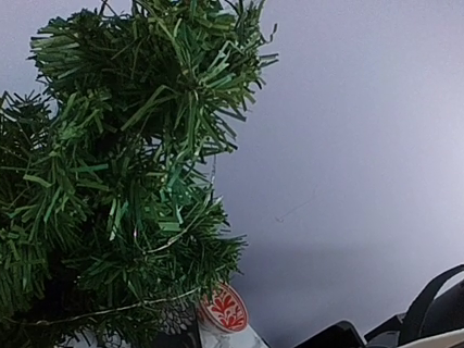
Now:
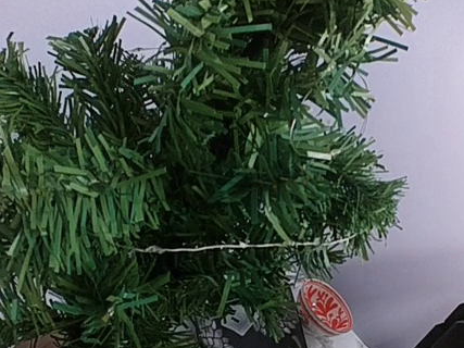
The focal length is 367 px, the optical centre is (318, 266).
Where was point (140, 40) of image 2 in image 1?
hidden
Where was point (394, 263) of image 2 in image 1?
[295, 264]
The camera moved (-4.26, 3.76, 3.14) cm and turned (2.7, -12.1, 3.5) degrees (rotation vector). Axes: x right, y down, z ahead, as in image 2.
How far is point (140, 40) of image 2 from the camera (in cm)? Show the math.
In image 1: hidden, so can't triangulate
Depth: about 49.7 cm
